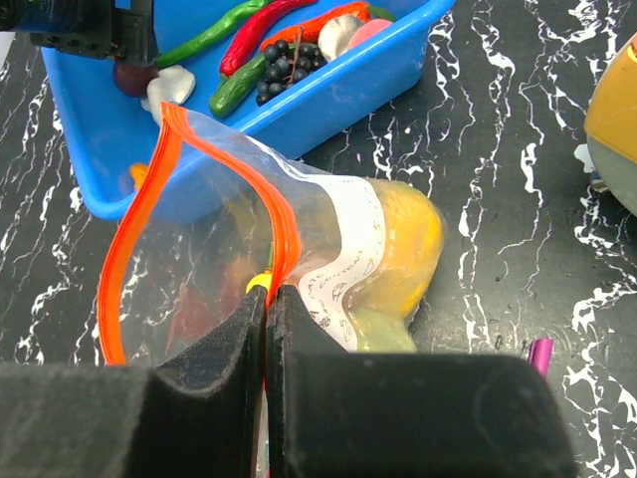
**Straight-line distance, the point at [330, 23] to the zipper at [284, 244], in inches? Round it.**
16 in.

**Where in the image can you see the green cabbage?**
I don't see the green cabbage anywhere in the frame.

